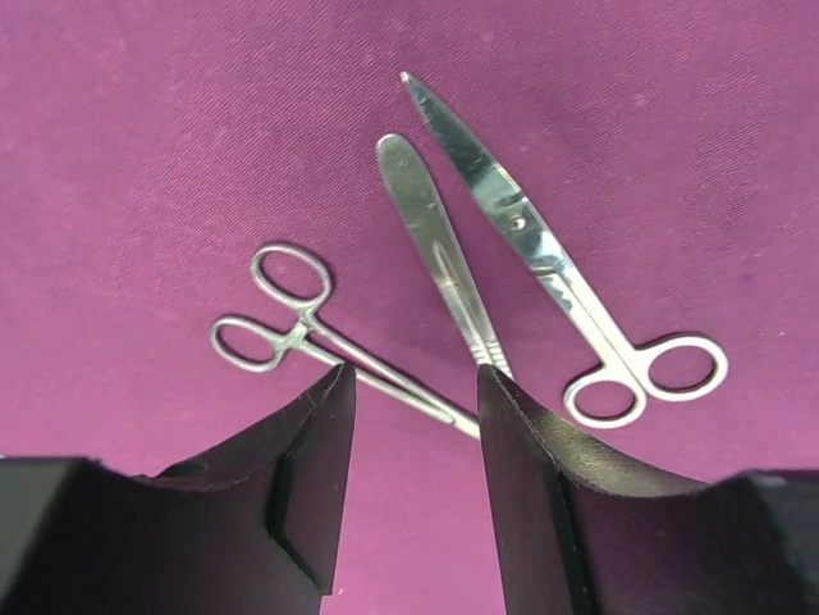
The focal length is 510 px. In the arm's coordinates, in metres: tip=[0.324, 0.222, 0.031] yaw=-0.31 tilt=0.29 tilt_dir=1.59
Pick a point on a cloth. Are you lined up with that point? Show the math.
Cloth: at (181, 135)
Going straight down, the gripper lands at: (421, 335)
Offset right in the picture ~ -0.063 m
Offset up in the picture ~ 0.064 m
Picture right, in the arm's axes = (cos(yaw), sin(yaw)) = (cos(-0.31), sin(-0.31)) = (0.952, -0.305)
Picture up, in the arm's axes = (-sin(yaw), cos(yaw)) = (0.305, 0.952)
Move = offset right * picture right + offset up * picture up = -0.063 * (0.952, -0.305) + 0.064 * (0.305, 0.952) = (-0.040, 0.080) m
New position = tip + move = (0.324, 0.222) + (-0.040, 0.080) = (0.284, 0.302) m
Distance to move = sqrt((-0.040)**2 + 0.080**2) = 0.089 m
Lined up (within 0.02 m)? 0.089 >= 0.02, so no
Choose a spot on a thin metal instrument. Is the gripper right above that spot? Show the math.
Thin metal instrument: at (407, 180)
Going straight down, the gripper lands at: (421, 335)
Offset right in the picture ~ -0.003 m
Offset up in the picture ~ 0.053 m
Picture right, in the arm's axes = (cos(yaw), sin(yaw)) = (cos(-0.31), sin(-0.31)) = (0.952, -0.305)
Picture up, in the arm's axes = (-sin(yaw), cos(yaw)) = (0.305, 0.952)
Move = offset right * picture right + offset up * picture up = -0.003 * (0.952, -0.305) + 0.053 * (0.305, 0.952) = (0.013, 0.051) m
New position = tip + move = (0.324, 0.222) + (0.013, 0.051) = (0.337, 0.273) m
Distance to move = sqrt(0.013**2 + 0.051**2) = 0.053 m
Lined up (within 0.02 m)? 0.053 >= 0.02, so no
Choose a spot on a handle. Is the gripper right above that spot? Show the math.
Handle: at (646, 355)
Going straight down, the gripper lands at: (421, 335)
Offset right in the picture ~ 0.073 m
Offset up in the picture ~ -0.001 m
Picture right, in the arm's axes = (cos(yaw), sin(yaw)) = (cos(-0.31), sin(-0.31)) = (0.952, -0.305)
Picture up, in the arm's axes = (-sin(yaw), cos(yaw)) = (0.305, 0.952)
Move = offset right * picture right + offset up * picture up = 0.073 * (0.952, -0.305) + (-0.001) * (0.305, 0.952) = (0.069, -0.023) m
New position = tip + move = (0.324, 0.222) + (0.069, -0.023) = (0.393, 0.199) m
Distance to move = sqrt(0.069**2 + (-0.023)**2) = 0.073 m
Lined up (within 0.02 m)? 0.073 >= 0.02, so no
